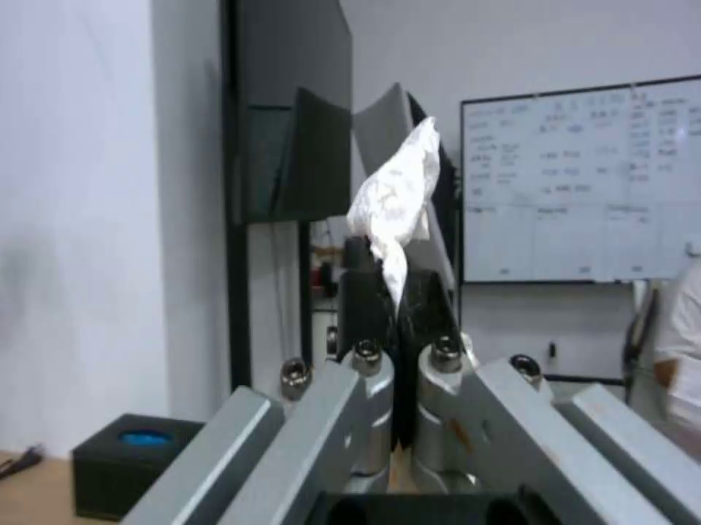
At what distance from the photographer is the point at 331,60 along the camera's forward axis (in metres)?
1.23

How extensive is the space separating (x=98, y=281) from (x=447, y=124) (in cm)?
242.3

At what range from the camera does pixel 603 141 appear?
228.1cm

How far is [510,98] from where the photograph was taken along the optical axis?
235.6 cm

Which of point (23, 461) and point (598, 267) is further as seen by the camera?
point (598, 267)

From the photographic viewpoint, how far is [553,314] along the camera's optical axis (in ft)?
8.65

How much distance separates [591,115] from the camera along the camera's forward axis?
227.5cm

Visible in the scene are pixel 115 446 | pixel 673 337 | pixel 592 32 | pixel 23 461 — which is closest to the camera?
pixel 115 446

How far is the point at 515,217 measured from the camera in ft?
8.05

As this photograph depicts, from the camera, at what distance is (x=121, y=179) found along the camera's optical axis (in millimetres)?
727

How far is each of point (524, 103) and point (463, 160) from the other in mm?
468

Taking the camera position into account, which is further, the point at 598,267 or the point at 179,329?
the point at 598,267

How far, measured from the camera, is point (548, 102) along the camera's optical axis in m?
2.31

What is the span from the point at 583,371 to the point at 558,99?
150.7cm

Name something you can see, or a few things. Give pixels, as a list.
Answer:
- tissue (397, 197)

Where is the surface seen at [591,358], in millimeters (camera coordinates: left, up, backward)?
(-1778, -539, -2625)

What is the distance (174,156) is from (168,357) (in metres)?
0.32

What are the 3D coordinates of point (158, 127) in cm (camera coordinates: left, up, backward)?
(38.8, 20.3, -70.9)
